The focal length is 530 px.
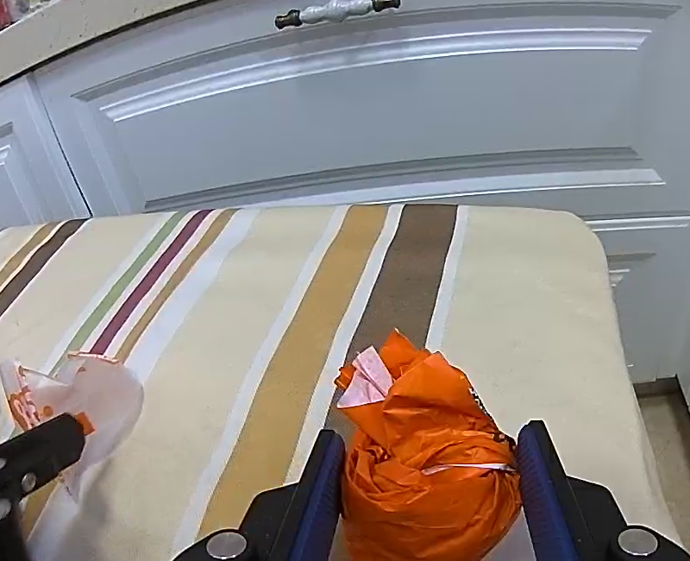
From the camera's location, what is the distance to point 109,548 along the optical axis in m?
0.16

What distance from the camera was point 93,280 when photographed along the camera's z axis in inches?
12.04

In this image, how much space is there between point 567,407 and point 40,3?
0.86 m

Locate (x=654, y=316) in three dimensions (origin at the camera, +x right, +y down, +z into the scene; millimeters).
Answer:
(430, 46, 651)

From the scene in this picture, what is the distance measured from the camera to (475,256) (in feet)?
0.79

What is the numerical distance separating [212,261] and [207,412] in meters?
0.11

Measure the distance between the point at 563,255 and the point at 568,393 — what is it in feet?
0.27

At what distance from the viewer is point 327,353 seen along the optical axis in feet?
0.69

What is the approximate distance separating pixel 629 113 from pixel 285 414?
488mm

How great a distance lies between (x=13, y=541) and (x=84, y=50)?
0.56 m

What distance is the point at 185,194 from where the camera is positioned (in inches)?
24.30

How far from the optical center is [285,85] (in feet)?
1.70

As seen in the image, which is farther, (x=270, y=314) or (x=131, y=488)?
(x=270, y=314)

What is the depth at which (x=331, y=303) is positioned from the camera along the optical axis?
23.5cm

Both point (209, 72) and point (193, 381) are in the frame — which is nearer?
point (193, 381)

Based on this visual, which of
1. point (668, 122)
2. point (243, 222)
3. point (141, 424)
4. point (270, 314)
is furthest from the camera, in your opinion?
point (668, 122)

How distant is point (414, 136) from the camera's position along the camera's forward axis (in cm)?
53.6

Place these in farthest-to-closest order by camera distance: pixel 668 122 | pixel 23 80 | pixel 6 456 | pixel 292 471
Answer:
pixel 23 80 > pixel 668 122 > pixel 292 471 > pixel 6 456

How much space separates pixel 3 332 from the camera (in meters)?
0.29

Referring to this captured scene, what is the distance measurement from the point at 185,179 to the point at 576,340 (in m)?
0.52

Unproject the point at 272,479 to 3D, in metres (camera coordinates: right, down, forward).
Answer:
(-0.026, 0.065, 0.167)

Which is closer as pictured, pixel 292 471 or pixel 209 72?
pixel 292 471

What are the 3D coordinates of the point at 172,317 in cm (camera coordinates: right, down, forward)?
(-8.6, 1.7, 25.4)
